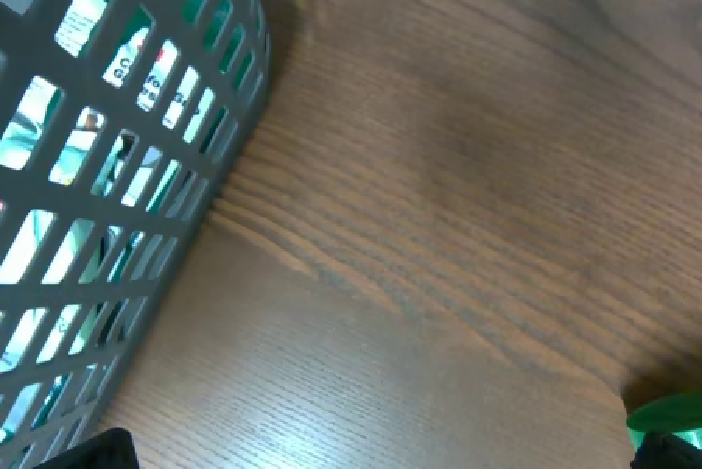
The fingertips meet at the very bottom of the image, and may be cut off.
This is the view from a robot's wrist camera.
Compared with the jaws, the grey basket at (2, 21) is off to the left.
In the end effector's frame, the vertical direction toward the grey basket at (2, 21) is up.
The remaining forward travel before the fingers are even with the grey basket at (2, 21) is 0.07 m.
